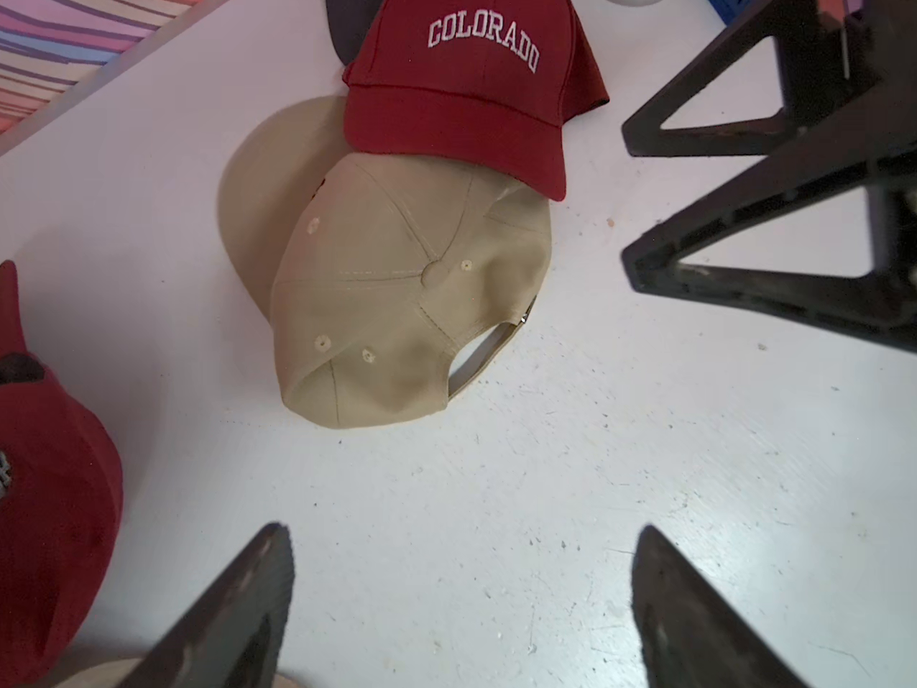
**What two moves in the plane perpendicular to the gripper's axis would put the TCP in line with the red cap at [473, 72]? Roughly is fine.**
Right by 13 mm, up by 58 mm

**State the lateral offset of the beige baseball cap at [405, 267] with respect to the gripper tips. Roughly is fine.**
Left by 26 mm

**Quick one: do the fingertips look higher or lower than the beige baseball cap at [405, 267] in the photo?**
Lower

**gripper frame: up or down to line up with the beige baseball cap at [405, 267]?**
Down

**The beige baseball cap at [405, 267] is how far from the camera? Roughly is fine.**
258 mm

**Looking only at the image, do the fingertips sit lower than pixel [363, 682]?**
No

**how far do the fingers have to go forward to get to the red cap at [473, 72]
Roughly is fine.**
284 mm

